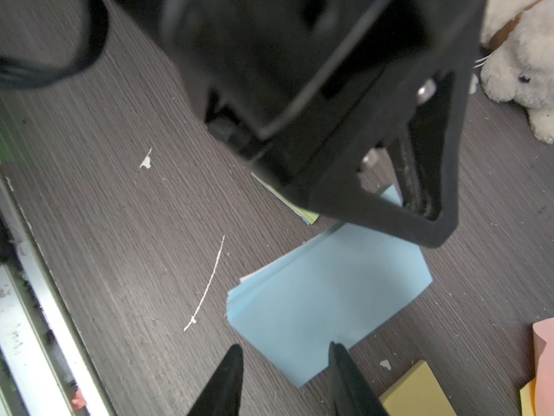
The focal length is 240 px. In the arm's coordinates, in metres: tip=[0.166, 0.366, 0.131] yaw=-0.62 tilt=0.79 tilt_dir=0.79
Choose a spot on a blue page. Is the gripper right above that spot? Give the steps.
Blue page: pixel (323, 298)
Where the gripper would land: (292, 355)
Offset right in the image ~ 0.010 m
Offset up in the image ~ 0.020 m
Image right, in the arm's axes = (cos(yaw), sin(yaw)) = (cos(-0.62), sin(-0.62)) = (0.814, -0.581)
Image up, in the arm's axes = (-sin(yaw), cos(yaw)) = (0.581, 0.814)
Move = offset right * image right + offset up * image up = 0.010 * (0.814, -0.581) + 0.020 * (0.581, 0.814) = (0.020, 0.010) m
Goal = tip + move = (0.166, 0.366) + (0.020, 0.010) = (0.186, 0.376) m
Distance to move = sqrt(0.020**2 + 0.010**2) = 0.022 m
Lined up (within 0.02 m)? 0.022 >= 0.02, so no
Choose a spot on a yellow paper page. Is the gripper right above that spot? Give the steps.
Yellow paper page: pixel (414, 401)
Where the gripper would land: (292, 355)
Offset right in the image ~ 0.126 m
Offset up in the image ~ -0.055 m
Image right, in the arm's axes = (cos(yaw), sin(yaw)) = (cos(-0.62), sin(-0.62)) = (0.814, -0.581)
Image up, in the arm's axes = (-sin(yaw), cos(yaw)) = (0.581, 0.814)
Move = offset right * image right + offset up * image up = 0.126 * (0.814, -0.581) + (-0.055) * (0.581, 0.814) = (0.071, -0.118) m
Goal = tip + move = (0.166, 0.366) + (0.071, -0.118) = (0.237, 0.248) m
Distance to move = sqrt(0.071**2 + (-0.118)**2) = 0.138 m
Lined up (within 0.02 m)? 0.138 >= 0.02, so no
